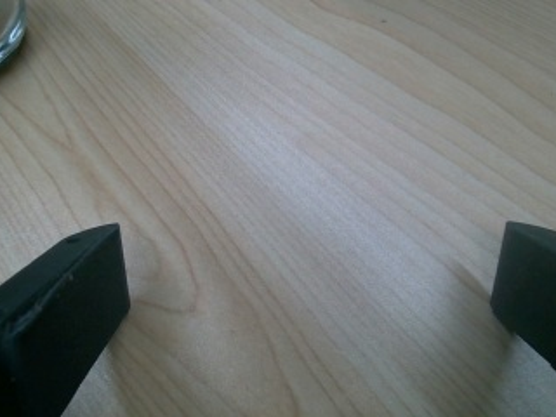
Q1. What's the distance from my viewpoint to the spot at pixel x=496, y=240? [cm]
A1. 13.8 cm.

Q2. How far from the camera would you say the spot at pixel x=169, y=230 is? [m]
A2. 0.136 m.

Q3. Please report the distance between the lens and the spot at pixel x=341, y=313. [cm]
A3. 12.4 cm.

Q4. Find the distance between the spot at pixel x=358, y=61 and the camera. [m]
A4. 0.178 m.

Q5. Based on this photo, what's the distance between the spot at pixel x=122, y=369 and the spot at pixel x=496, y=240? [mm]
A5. 134 mm.

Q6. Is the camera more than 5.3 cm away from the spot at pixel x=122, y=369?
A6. Yes.

